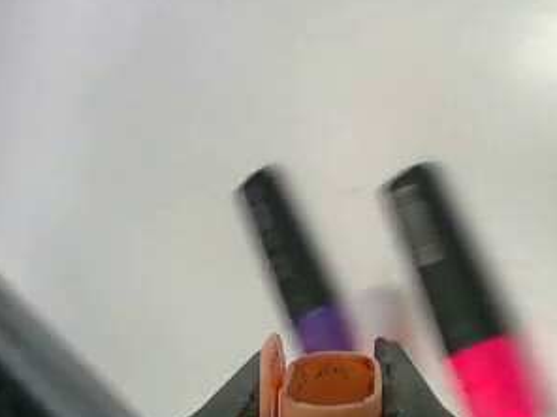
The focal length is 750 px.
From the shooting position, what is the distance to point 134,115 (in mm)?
430

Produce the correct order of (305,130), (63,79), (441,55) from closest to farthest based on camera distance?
(441,55)
(305,130)
(63,79)

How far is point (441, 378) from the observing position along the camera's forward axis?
0.282 metres

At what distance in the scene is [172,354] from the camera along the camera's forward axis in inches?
15.96

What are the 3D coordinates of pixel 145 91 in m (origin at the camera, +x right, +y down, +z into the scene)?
(-0.071, -0.064, 0.422)

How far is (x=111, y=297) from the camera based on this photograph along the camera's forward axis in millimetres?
447

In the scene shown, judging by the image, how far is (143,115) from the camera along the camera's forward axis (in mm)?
422

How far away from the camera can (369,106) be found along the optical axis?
31.0 centimetres

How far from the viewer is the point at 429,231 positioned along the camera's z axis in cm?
27.4

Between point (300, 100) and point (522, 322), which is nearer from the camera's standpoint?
point (522, 322)

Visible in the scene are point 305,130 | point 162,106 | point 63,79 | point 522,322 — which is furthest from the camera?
point 63,79

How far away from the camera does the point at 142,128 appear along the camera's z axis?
42.4cm

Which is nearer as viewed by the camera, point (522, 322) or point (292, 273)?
point (522, 322)

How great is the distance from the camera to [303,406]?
0.101m

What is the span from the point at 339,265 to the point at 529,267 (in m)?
0.090

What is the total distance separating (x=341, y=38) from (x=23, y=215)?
0.960ft

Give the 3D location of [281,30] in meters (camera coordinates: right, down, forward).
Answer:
(0.002, -0.080, 0.347)

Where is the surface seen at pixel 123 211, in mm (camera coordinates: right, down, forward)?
(-88, 2, 438)

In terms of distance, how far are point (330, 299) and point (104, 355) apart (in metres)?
0.196

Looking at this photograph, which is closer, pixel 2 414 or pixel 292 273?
pixel 292 273

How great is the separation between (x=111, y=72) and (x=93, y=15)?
4.0 cm

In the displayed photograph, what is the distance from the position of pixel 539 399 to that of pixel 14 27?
16.91 inches

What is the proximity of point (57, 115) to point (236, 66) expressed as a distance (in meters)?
0.168
